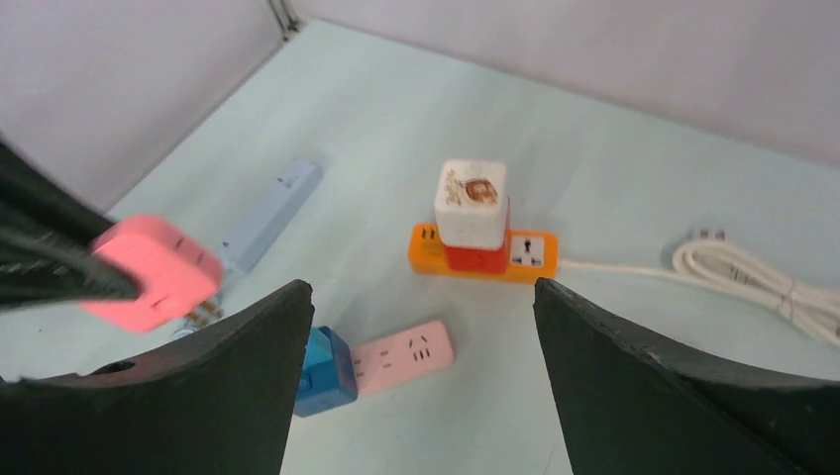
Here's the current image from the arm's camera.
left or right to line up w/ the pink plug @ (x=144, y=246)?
left
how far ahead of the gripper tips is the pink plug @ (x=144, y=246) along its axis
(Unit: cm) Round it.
4
